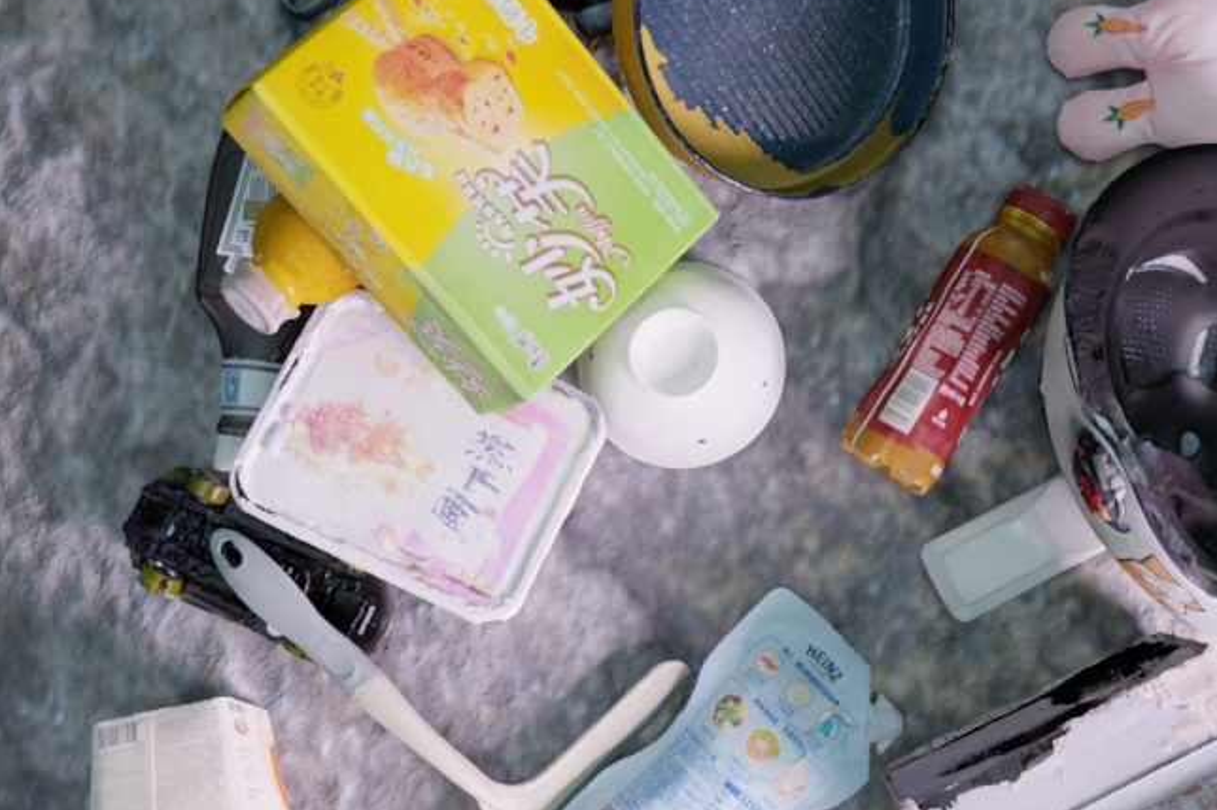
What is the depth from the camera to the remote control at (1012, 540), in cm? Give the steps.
Edges: (933, 587), (1082, 510)
Real size across the line of sight ≈ 9.2 cm
Apparent size = √((1082 - 933)² + (587 - 510)²) = 168 px
Focal length ≈ 1730 px
Distance from the camera = focal length · real size / apparent size = 1730 · 9.2 / 168 = 94.7 cm
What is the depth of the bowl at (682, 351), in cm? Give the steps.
Edges: (761, 296), (613, 445)
Real size across the line of sight ≈ 11.5 cm
Apparent size = √((761 - 613)² + (445 - 296)²) = 210 px
Distance from the camera = focal length · real size / apparent size = 1730 · 11.5 / 210 = 94.7 cm
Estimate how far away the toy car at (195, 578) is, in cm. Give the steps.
Edges: (129, 512), (387, 625)
Real size across the line of sight ≈ 15.6 cm
Apparent size = √((387 - 129)² + (625 - 512)²) = 282 px
Distance from the camera = focal length · real size / apparent size = 1730 · 15.6 / 282 = 95.7 cm
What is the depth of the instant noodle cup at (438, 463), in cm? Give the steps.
Edges: (275, 383), (561, 525)
Real size across the line of sight ≈ 17.5 cm
Apparent size = √((561 - 275)² + (525 - 383)²) = 319 px
Distance from the camera = focal length · real size / apparent size = 1730 · 17.5 / 319 = 94.9 cm
